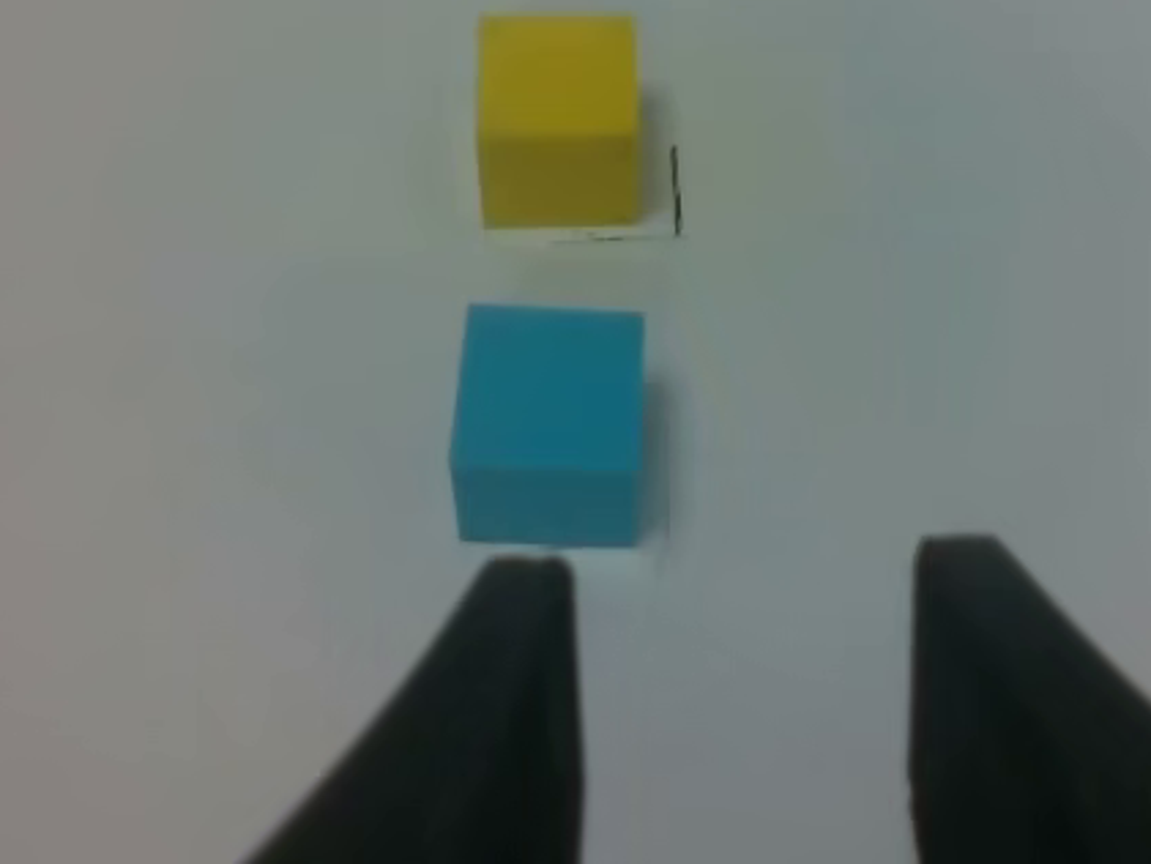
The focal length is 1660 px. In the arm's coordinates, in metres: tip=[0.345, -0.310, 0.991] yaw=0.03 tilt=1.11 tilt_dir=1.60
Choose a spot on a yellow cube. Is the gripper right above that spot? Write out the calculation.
Yellow cube: pixel (556, 118)
Spot straight below the gripper: below the image
Offset right in the image ≈ -0.023 m
Offset up in the image ≈ 0.232 m
Image right, in the arm's axes = (cos(yaw), sin(yaw)) = (cos(0.03), sin(0.03)) = (1.000, 0.030)
Image up, in the arm's axes = (-sin(yaw), cos(yaw)) = (-0.030, 1.000)
Move = offset right × image right + offset up × image up = -0.023 × (1.000, 0.030) + 0.232 × (-0.030, 1.000) = (-0.030, 0.231) m
New position = tip + move = (0.345, -0.310) + (-0.030, 0.231) = (0.315, -0.079) m
Distance to move = √((-0.030)² + 0.231²) = 0.233 m
Lined up (within 0.02 m)? 0.233 ≥ 0.02, so no
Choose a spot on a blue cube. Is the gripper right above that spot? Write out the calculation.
Blue cube: pixel (553, 422)
Spot straight below the gripper: below the image
Offset right in the image ≈ -0.022 m
Offset up in the image ≈ 0.148 m
Image right, in the arm's axes = (cos(yaw), sin(yaw)) = (cos(0.03), sin(0.03)) = (1.000, 0.030)
Image up, in the arm's axes = (-sin(yaw), cos(yaw)) = (-0.030, 1.000)
Move = offset right × image right + offset up × image up = -0.022 × (1.000, 0.030) + 0.148 × (-0.030, 1.000) = (-0.026, 0.147) m
New position = tip + move = (0.345, -0.310) + (-0.026, 0.147) = (0.319, -0.163) m
Distance to move = √((-0.026)² + 0.147²) = 0.149 m
Lined up (within 0.02 m)? 0.149 ≥ 0.02, so no
